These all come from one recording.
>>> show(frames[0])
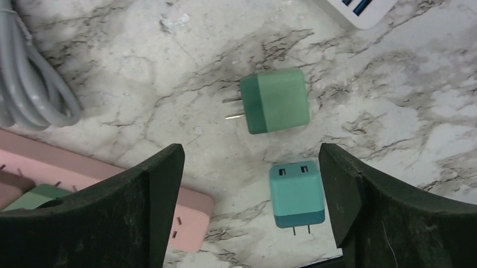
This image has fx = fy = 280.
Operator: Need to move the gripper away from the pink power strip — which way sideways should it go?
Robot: right
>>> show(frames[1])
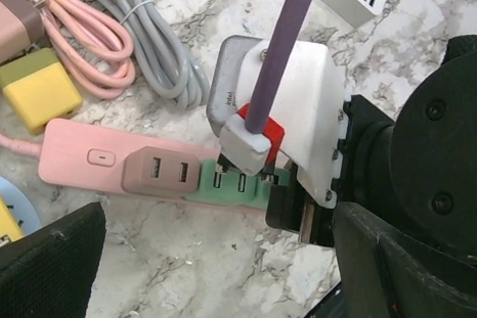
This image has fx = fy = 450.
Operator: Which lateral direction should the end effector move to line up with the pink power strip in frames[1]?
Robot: left
